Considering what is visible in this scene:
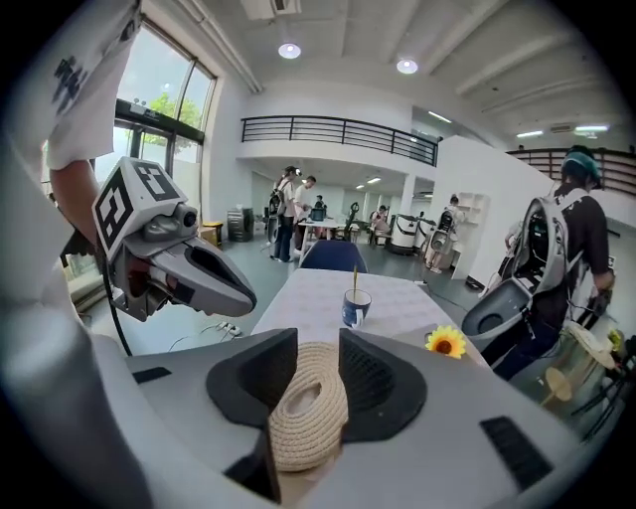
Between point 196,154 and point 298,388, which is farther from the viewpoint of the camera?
point 196,154

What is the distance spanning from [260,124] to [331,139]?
7.087ft

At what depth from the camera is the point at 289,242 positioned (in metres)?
2.62

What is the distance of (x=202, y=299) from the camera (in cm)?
11.5

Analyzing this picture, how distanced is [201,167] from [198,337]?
12.253ft

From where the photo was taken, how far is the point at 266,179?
21.213 feet

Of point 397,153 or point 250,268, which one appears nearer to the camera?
point 250,268

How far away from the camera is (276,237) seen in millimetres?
2419

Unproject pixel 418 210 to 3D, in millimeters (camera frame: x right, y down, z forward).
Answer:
(4858, -2182, 6344)

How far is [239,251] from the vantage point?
2959mm

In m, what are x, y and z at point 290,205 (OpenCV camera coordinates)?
(-0.451, -0.809, 2.342)

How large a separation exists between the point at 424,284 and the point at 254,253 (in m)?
3.22

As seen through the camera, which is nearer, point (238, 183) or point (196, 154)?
point (196, 154)

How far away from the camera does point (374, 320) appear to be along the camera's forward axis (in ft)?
1.45

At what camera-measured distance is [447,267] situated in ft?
10.17

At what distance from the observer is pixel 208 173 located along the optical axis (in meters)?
2.79

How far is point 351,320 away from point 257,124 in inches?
214.00

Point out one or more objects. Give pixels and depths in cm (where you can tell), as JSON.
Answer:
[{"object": "rope mat", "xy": [304, 412]}, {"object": "sunflower", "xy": [446, 342], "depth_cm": 25.8}]
